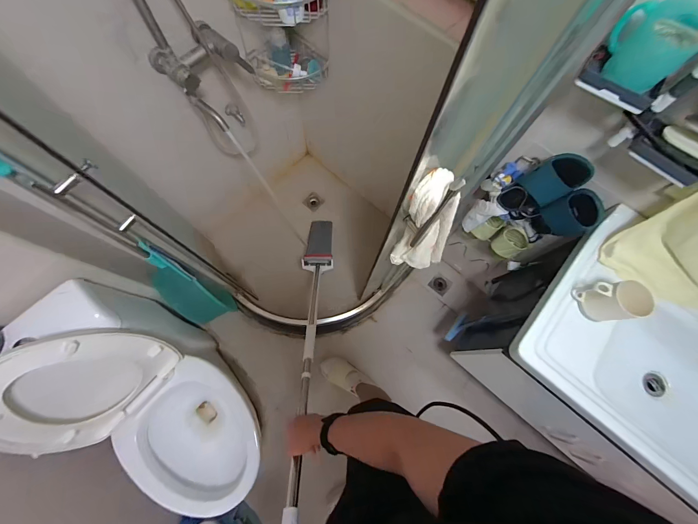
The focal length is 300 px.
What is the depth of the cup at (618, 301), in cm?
65.3
